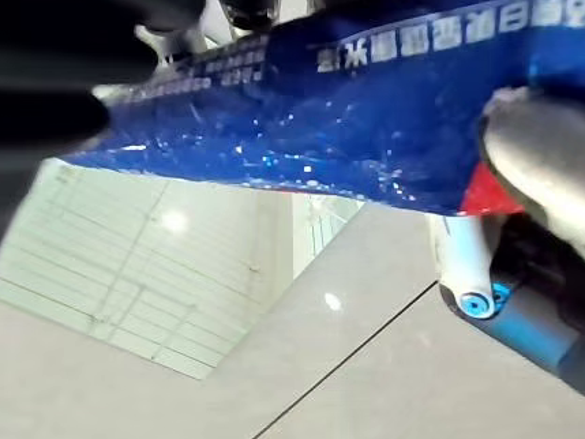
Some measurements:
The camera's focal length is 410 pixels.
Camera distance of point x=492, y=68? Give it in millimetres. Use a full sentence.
The z-distance from the camera to point x=492, y=68 is 65 millimetres.

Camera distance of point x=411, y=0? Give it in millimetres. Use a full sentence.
The z-distance from the camera to point x=411, y=0 is 72 millimetres.

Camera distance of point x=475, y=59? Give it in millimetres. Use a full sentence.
The z-distance from the camera to point x=475, y=59 is 67 millimetres.

